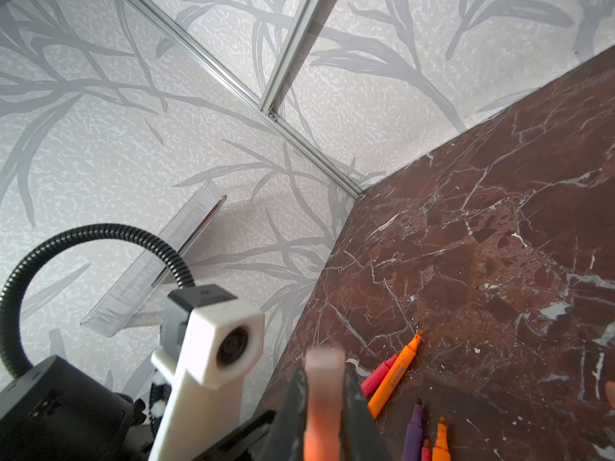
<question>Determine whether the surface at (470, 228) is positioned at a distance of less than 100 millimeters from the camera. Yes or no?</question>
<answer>No.</answer>
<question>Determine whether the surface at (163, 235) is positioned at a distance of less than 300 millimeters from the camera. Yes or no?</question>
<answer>No.</answer>
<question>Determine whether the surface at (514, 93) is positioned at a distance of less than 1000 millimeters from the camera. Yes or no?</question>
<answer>Yes.</answer>
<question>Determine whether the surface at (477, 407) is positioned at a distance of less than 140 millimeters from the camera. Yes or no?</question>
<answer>No.</answer>
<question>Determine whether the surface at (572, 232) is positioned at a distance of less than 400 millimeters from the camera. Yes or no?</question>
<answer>Yes.</answer>
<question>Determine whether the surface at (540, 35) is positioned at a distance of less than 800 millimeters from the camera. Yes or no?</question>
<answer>Yes.</answer>
